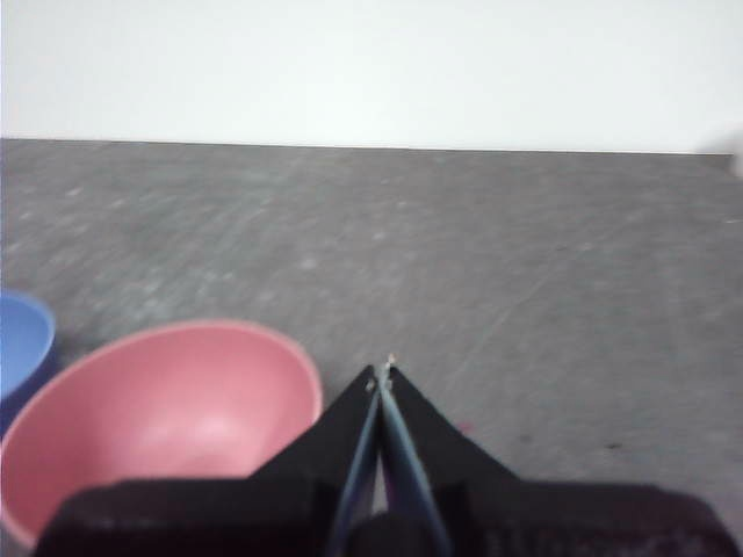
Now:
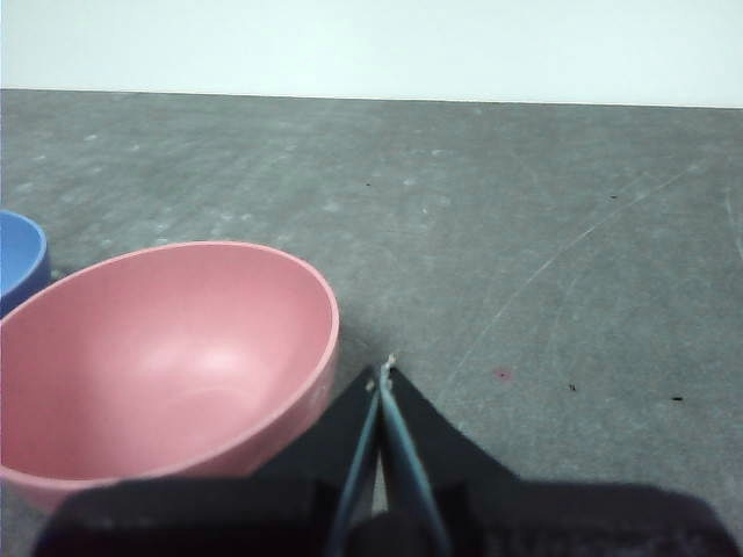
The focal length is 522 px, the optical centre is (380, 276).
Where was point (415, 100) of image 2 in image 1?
[382, 147]
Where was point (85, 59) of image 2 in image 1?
[61, 110]
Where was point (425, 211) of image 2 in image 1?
[394, 266]
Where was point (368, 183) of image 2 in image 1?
[341, 238]
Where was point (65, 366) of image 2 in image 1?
[80, 444]
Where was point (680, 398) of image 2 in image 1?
[616, 446]
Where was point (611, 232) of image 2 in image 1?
[559, 285]
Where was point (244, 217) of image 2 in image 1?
[227, 276]
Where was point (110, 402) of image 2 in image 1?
[120, 472]
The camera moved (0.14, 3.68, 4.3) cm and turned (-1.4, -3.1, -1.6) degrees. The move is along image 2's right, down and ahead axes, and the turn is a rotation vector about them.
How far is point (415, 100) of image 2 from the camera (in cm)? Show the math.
In image 1: (382, 147)
Lens distortion: small
With the camera's turn undone = (382, 147) rotated by (1.4, 3.1, 1.6) degrees = (414, 134)
Shift in y = 134 − 100 = 34 px
Pixels from centre = 134 − 276 = -142 px
Depth = (focal length × move down − pixels from centre × move ahead) ÷ shift = (522 × 3.68 − (-142) × 4.3) ÷ 34 = (1920.96 − (-610.6)) ÷ 34 = 2531.56 ÷ 34 = 74.5 cm
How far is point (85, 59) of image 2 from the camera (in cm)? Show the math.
In image 1: (61, 110)
Lens distortion: small
With the camera's turn undone = (61, 110) rotated by (1.4, 3.1, 1.6) degrees = (101, 93)
Shift in y = 93 − 59 = 34 px
Pixels from centre = 93 − 276 = -183 px
Depth = (focal length × move down − pixels from centre × move ahead) ÷ shift = (522 × 3.68 − (-183) × 4.3) ÷ 34 = (1920.96 − (-786.9)) ÷ 34 = 2707.86 ÷ 34 = 79.6 cm
